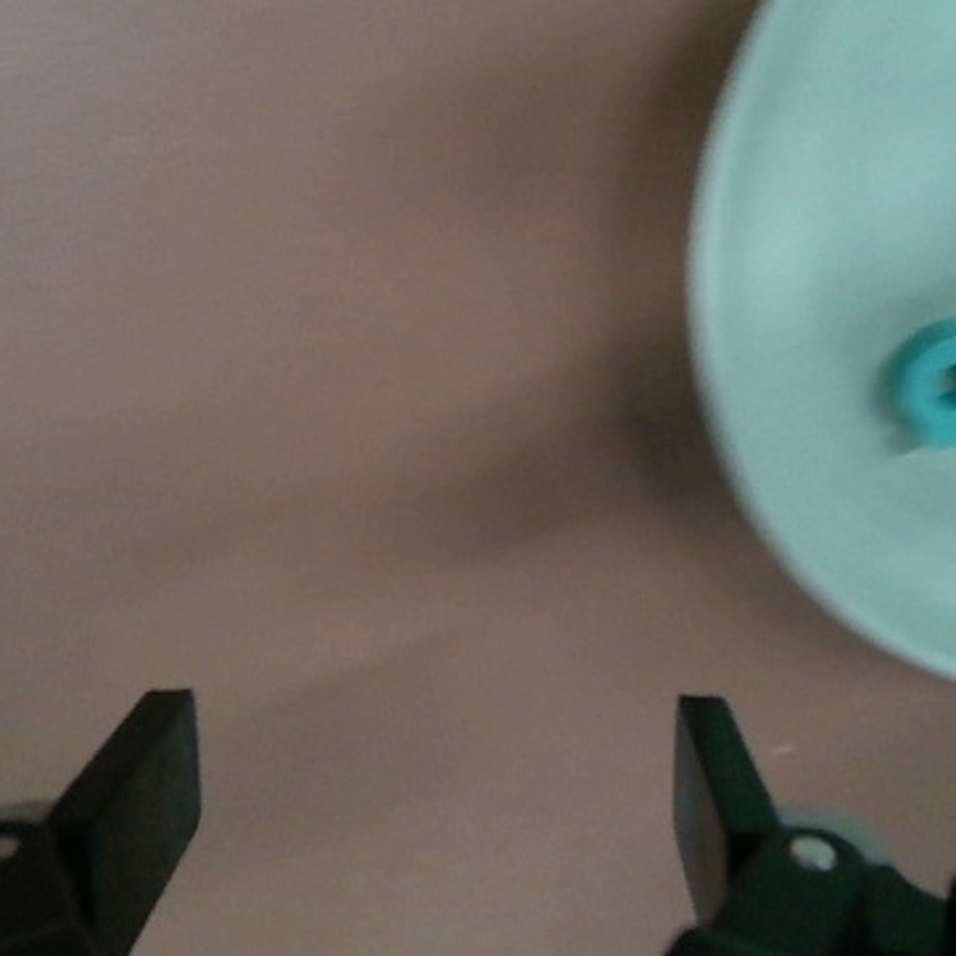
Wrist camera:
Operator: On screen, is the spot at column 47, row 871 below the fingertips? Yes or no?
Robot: Yes.
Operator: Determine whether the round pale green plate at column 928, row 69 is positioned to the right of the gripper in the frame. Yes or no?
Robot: Yes.
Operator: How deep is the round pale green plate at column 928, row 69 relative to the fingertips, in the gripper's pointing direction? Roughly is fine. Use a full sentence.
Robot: The remaining forward travel before the fingers are even with the round pale green plate at column 928, row 69 is 0.04 m.
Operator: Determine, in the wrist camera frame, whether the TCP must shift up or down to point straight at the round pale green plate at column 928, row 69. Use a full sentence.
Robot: In the wrist camera frame, the gripper points at the round pale green plate at column 928, row 69 by going up.
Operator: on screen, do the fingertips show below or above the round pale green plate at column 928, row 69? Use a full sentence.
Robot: In the image, the fingertips are below the round pale green plate at column 928, row 69.
